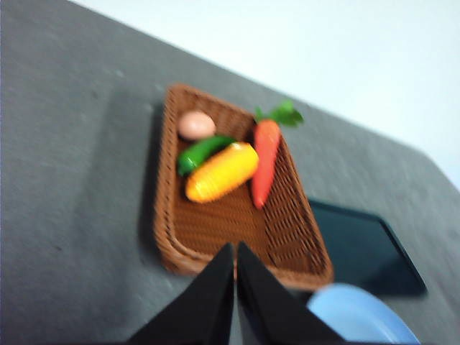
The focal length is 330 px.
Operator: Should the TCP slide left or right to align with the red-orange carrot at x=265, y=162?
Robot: Easy: right.
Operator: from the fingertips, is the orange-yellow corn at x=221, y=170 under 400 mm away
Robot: Yes.
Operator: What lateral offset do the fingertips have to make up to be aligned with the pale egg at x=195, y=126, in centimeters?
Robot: 5.6 cm left.
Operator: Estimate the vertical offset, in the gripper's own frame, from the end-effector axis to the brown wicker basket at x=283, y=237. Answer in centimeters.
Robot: The gripper's vertical error to the brown wicker basket at x=283, y=237, expressed in its own frame, is 14.9 cm down.
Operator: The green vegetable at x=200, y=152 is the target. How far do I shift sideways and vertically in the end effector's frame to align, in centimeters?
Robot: Aligning the claw with the green vegetable at x=200, y=152 in the gripper's own frame takes 4.6 cm left and 5.3 cm down.
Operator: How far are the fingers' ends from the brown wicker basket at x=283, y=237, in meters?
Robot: The fingertips are 0.298 m from the brown wicker basket at x=283, y=237.
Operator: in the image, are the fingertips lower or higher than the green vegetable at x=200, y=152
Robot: The fingertips are lower in the image.
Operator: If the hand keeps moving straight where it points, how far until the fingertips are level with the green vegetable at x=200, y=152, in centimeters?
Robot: Close to 30.3 cm.
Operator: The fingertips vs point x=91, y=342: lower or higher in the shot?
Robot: The fingertips are higher in the shot.
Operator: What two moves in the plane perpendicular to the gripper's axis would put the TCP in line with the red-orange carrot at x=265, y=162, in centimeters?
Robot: The alignment correction needed for the red-orange carrot at x=265, y=162 in the end effector's frame is 4.2 cm right and 7.8 cm down.
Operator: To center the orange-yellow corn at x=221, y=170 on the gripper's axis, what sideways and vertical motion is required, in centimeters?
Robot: The in-plane displacement from the gripper axis to the orange-yellow corn at x=221, y=170 amounts to 1.8 cm left and 6.6 cm down.
